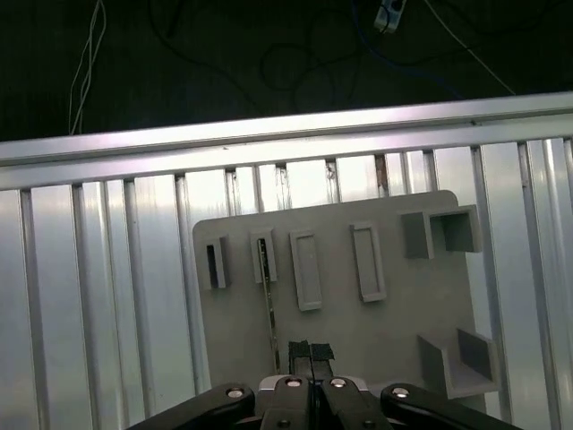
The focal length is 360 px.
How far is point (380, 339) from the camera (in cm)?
27.1
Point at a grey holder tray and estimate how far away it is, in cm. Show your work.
Position in the image: (369, 273)
Edge pixels: (204, 324), (469, 291)
Size in the image = √((469 − 204)² + (324 − 291)²) = 267 px
Physical size ≈ 20.6 cm
Distance = focal length × physical size ÷ size in the image = 360 × 20.6 ÷ 267 = 27.8 cm
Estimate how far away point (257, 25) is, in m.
1.122
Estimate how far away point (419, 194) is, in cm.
27.8
